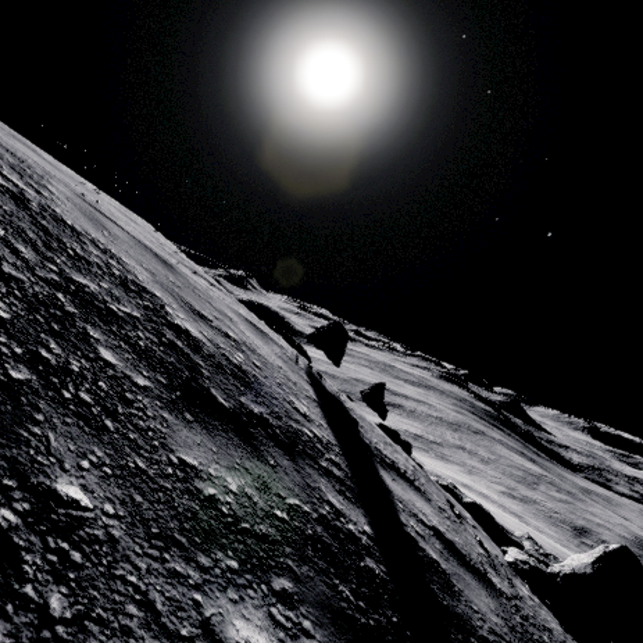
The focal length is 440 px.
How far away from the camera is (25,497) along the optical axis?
3.12 feet

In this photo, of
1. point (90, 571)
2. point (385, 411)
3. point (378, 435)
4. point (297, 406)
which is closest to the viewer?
point (90, 571)

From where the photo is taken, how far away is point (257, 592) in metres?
1.32

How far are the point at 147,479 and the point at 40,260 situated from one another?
121cm

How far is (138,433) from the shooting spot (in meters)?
1.47

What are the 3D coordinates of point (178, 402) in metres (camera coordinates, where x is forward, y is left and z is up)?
(1.87, 0.62, -0.35)

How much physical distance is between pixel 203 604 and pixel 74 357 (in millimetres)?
933

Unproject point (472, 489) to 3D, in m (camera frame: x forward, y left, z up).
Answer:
(43.22, -14.01, -15.88)

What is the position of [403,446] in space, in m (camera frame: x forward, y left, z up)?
(8.05, -1.42, -2.24)

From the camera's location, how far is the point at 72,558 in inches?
36.5

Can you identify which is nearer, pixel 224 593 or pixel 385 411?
pixel 224 593

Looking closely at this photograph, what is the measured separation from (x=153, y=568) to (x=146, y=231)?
24.3 ft

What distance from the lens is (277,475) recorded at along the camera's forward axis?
2.06 m

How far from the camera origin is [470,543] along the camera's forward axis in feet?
13.6

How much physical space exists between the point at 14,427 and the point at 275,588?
93cm

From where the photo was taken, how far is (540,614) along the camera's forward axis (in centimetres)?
394

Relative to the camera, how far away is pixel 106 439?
132 centimetres

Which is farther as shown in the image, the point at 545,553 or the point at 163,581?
the point at 545,553

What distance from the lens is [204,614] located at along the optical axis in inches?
43.3

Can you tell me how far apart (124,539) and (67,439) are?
0.33 m

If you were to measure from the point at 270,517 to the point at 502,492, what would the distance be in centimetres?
6050

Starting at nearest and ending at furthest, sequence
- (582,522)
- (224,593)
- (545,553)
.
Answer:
(224,593) < (545,553) < (582,522)
